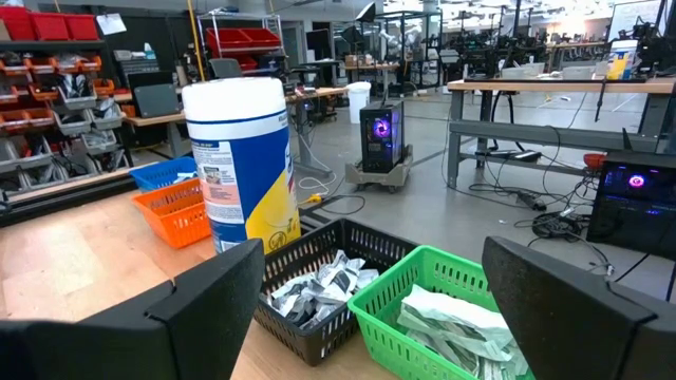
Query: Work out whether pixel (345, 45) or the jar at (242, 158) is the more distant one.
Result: pixel (345, 45)
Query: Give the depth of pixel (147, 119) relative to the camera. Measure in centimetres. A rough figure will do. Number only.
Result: 192
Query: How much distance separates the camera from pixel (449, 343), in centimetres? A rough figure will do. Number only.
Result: 25
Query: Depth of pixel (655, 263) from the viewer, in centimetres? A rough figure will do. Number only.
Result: 167
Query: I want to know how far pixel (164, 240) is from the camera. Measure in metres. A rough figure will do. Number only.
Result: 0.48
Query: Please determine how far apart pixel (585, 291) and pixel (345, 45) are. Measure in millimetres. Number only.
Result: 5013
